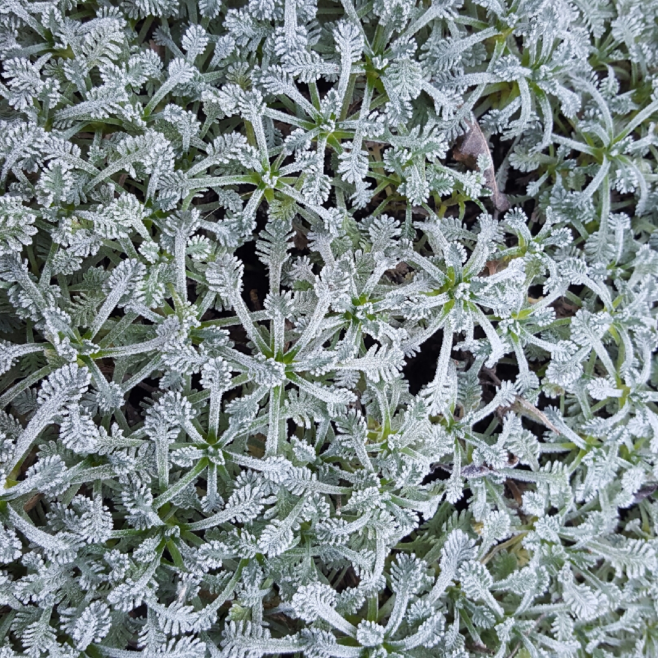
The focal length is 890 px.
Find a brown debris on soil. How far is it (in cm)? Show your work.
Pixel: (470, 161)
Opposite edges: (468, 123), (504, 211)
Apparent size = sqrt((504 - 468)**2 + (211 - 123)**2) = 95 px
Real size ~ 4.2 cm
Depth = focal length * real size / apparent size = 890 * 4.2 / 95 = 39.3 cm
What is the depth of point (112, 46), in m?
0.34
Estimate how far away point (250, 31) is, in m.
0.35
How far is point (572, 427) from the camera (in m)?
0.41
